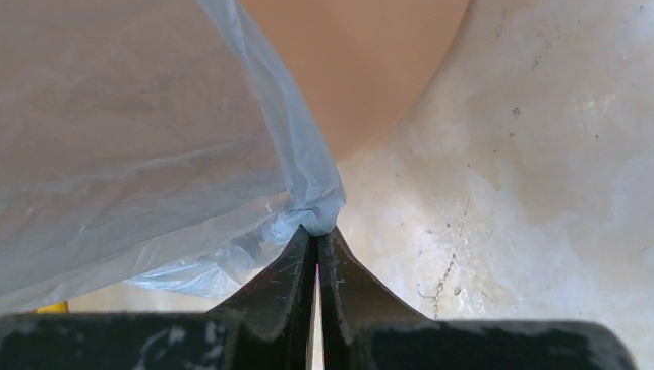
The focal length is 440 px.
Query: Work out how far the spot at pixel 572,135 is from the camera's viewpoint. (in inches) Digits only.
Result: 5.8
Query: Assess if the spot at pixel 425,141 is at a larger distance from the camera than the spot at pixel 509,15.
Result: Yes
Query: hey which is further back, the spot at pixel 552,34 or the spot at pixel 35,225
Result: spot at pixel 35,225
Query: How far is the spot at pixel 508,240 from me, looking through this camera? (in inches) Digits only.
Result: 6.6
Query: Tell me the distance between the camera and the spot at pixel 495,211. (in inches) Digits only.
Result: 6.7
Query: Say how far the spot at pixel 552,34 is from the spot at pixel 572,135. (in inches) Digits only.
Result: 1.4
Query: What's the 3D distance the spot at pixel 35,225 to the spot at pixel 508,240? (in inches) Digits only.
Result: 7.4
